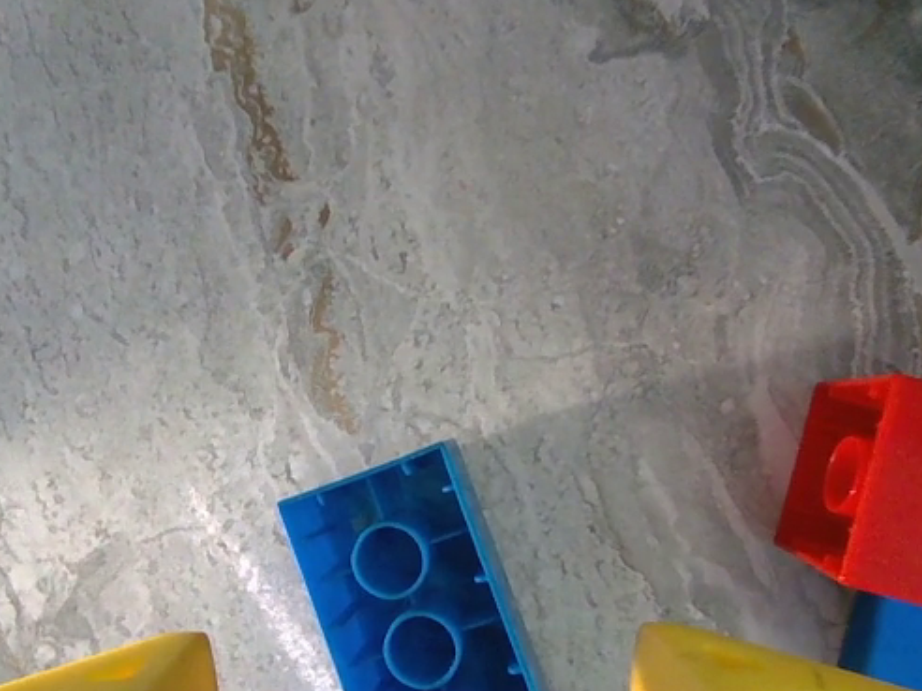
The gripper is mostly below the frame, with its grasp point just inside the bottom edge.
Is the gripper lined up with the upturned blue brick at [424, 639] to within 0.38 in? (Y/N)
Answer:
N.
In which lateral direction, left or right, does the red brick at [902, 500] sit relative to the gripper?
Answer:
Right.
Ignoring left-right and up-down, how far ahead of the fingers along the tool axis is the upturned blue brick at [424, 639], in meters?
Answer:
~0.028 m.
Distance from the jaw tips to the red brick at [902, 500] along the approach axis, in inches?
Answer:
~0.7 in.
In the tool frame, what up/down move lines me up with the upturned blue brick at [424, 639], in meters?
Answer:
Down 0.023 m.
